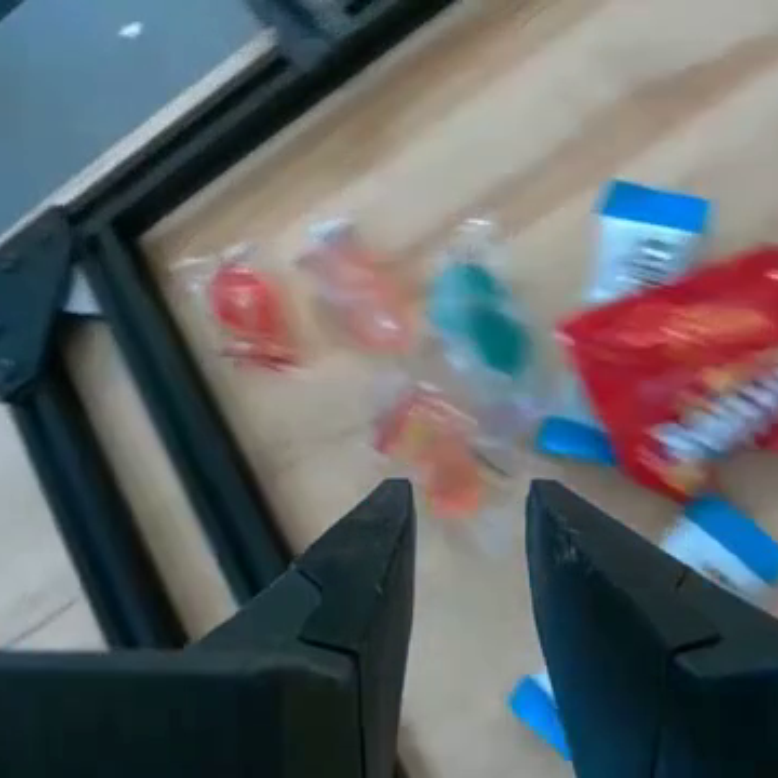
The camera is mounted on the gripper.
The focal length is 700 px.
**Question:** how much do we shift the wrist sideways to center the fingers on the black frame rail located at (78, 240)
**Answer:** left by 5.8 inches

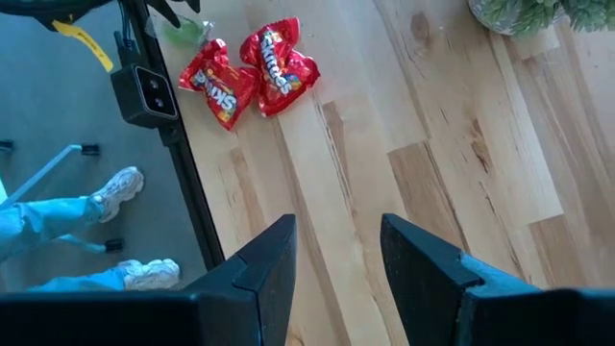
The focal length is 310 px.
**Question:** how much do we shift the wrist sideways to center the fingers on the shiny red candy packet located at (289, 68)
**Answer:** left by 1.3 inches

